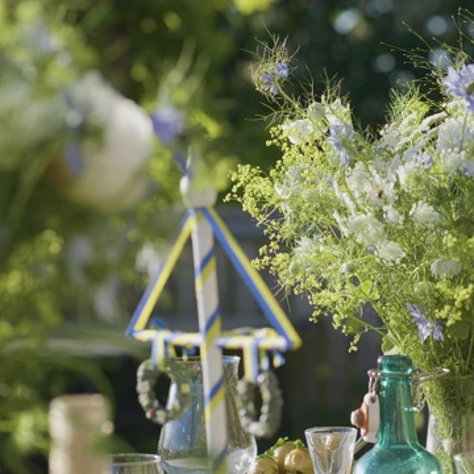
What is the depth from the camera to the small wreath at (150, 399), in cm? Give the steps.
Opposite edges: (151, 359), (151, 421)
Physical size parallel to the image plane ≈ 5.7 cm
Size in the image = 421 - 359 = 62 px
Focal length ≈ 2440 px
Distance = focal length * physical size / size in the image = 2440 * 5.7 / 62 = 224.3 cm
